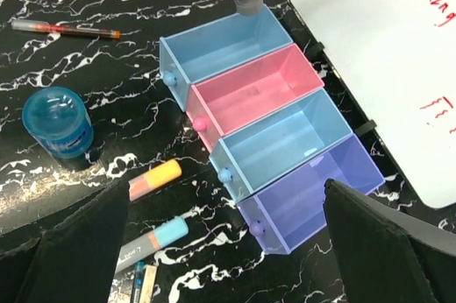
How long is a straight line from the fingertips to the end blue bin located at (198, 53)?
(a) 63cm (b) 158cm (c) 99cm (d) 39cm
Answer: (d)
